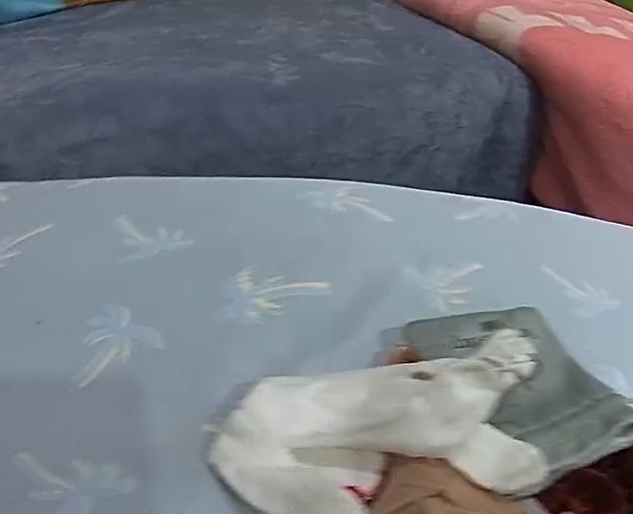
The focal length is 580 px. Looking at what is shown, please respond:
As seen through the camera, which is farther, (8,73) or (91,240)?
(8,73)

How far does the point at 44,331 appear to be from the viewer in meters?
0.264

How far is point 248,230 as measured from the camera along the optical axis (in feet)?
1.101

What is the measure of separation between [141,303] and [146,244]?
49 millimetres

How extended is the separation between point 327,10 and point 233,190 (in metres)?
0.512

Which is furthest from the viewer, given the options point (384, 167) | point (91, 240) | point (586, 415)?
point (384, 167)

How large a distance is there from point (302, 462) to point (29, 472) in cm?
11.5

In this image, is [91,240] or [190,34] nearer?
[91,240]

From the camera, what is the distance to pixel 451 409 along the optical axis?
17.2cm

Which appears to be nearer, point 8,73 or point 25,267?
point 25,267

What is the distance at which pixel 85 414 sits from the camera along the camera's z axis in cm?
22.8

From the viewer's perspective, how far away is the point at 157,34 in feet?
2.132

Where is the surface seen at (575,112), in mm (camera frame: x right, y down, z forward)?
(293, -181, 618)

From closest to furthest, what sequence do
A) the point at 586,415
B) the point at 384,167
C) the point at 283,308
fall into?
the point at 586,415
the point at 283,308
the point at 384,167

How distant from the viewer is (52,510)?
19.1 centimetres

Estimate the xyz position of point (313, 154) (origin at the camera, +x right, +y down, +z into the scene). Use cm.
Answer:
(-0.3, -10.1, 56.6)

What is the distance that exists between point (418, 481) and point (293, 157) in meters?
0.421

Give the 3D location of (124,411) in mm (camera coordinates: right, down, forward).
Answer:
(-82, 63, 231)

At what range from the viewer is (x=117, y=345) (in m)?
0.260

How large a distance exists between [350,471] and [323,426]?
20 mm

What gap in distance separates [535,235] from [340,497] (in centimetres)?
25.1

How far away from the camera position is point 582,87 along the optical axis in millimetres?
599

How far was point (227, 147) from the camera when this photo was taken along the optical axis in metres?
0.509
